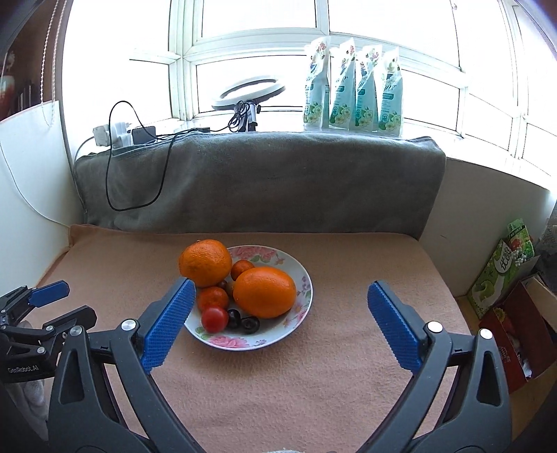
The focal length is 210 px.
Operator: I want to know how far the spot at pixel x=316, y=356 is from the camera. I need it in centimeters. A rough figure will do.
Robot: Roughly 21 centimeters.
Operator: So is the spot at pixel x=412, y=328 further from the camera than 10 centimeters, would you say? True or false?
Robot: false
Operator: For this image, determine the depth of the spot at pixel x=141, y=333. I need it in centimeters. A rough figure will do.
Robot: Close to 6 centimeters.
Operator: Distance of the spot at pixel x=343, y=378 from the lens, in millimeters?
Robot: 178 millimeters from the camera.
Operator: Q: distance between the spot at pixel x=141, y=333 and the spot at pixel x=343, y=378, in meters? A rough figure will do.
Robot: My estimate is 0.21 meters.
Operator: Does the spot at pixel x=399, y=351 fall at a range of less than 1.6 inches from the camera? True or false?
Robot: false
